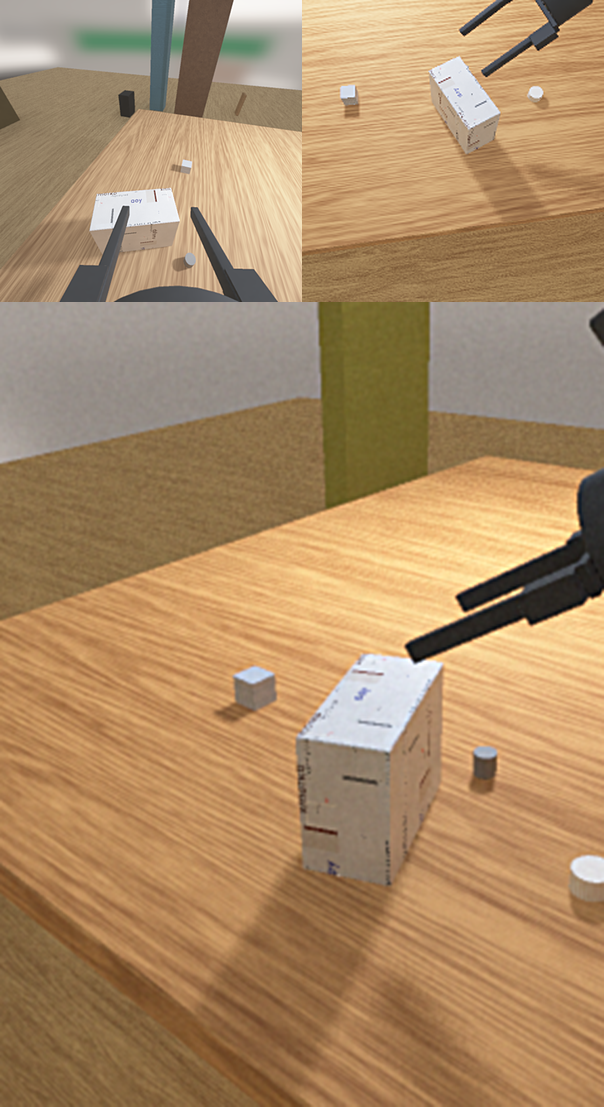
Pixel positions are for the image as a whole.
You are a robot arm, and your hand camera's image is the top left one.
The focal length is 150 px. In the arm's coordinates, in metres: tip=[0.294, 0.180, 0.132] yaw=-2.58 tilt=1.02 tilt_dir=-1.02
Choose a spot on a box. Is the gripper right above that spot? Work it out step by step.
Box: at (144, 219)
Spot straight below the gripper: (155, 250)
Offset right in the image ~ -0.019 m
Offset up in the image ~ 0.007 m
Image right, in the arm's axes = (cos(yaw), sin(yaw)) = (cos(-2.58), sin(-2.58)) = (-0.846, -0.533)
Image up, in the arm's axes = (-sin(yaw), cos(yaw)) = (0.533, -0.846)
Move = offset right * image right + offset up * image up = -0.019 * (-0.846, -0.533) + 0.007 * (0.533, -0.846) = (0.020, 0.004) m
Target = tip + move = (0.294, 0.180) + (0.020, 0.004) = (0.314, 0.184) m
Length of the move = sqrt(0.020**2 + 0.004**2) = 0.02040 m
Lined up (within 0.02 m)? 0.02040 >= 0.02, so no
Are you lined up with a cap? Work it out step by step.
Cap: at (189, 260)
Spot straight below the gripper: (155, 250)
Offset right in the image ~ 0.056 m
Offset up in the image ~ -0.019 m
Image right, in the arm's axes = (cos(yaw), sin(yaw)) = (cos(-2.58), sin(-2.58)) = (-0.846, -0.533)
Image up, in the arm's axes = (-sin(yaw), cos(yaw)) = (0.533, -0.846)
Move = offset right * image right + offset up * image up = 0.056 * (-0.846, -0.533) + (-0.019) * (0.533, -0.846) = (-0.058, -0.014) m
Target = tip + move = (0.294, 0.180) + (-0.058, -0.014) = (0.236, 0.166) m
Length of the move = sqrt((-0.058)**2 + (-0.014)**2) = 0.060 m
Lined up (within 0.02 m)? 0.060 >= 0.02, so no
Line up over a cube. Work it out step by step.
Cube: at (186, 166)
Spot straight below the gripper: (155, 250)
Offset right in the image ~ 0.084 m
Offset up in the image ~ 0.188 m
Image right, in the arm's axes = (cos(yaw), sin(yaw)) = (cos(-2.58), sin(-2.58)) = (-0.846, -0.533)
Image up, in the arm's axes = (-sin(yaw), cos(yaw)) = (0.533, -0.846)
Move = offset right * image right + offset up * image up = 0.084 * (-0.846, -0.533) + 0.188 * (0.533, -0.846) = (0.029, -0.204) m
Target = tip + move = (0.294, 0.180) + (0.029, -0.204) = (0.323, -0.024) m
Length of the move = sqrt(0.029**2 + (-0.204)**2) = 0.206 m
Already lined up (within 0.02 m)? 0.206 >= 0.02, so no
